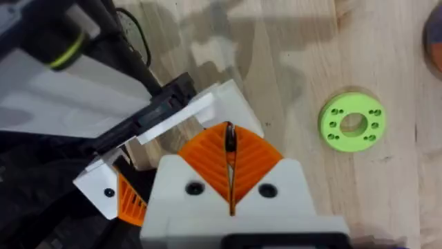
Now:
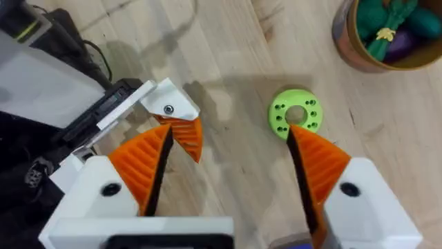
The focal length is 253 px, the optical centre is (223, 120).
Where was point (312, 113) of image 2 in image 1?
[373, 124]
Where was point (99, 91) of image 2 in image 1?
[144, 99]
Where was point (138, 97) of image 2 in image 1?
[193, 112]
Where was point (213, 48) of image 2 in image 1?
[269, 29]
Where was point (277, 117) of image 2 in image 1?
[331, 123]
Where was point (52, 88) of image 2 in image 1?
[87, 102]
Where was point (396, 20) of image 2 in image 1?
out of view
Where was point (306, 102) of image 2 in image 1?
[369, 111]
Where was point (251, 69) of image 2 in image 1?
[311, 61]
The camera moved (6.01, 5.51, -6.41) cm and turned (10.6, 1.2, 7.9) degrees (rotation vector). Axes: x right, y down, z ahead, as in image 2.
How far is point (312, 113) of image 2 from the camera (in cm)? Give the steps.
Match in image 1: (373, 124)
Lens distortion: small
Without the rotation = (373, 124) rotated by (-10.6, -1.2, -7.9) degrees = (370, 150)
Shift in x = 370 - 312 = 58 px
Pixels from centre = 370 - 223 = 147 px
Depth = (focal length * move right - pixels from centre * move ahead) / shift = (253 * 6.01 - 147 * (-6.41)) / 58 = (1520.53 - (-942.27)) / 58 = 2462.8 / 58 = 42.5 cm
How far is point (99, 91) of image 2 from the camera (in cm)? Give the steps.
Match in image 1: (144, 99)
Lens distortion: small
Without the rotation = (144, 99) rotated by (-10.6, -1.2, -7.9) degrees = (139, 157)
Shift in y = 157 - 91 = 66 px
Pixels from centre = 157 - 120 = 37 px
Depth = (focal length * move down - pixels from centre * move ahead) / shift = (253 * 5.51 - 37 * (-6.41)) / 66 = (1394.03 - (-237.17)) / 66 = 1631.2 / 66 = 24.7 cm
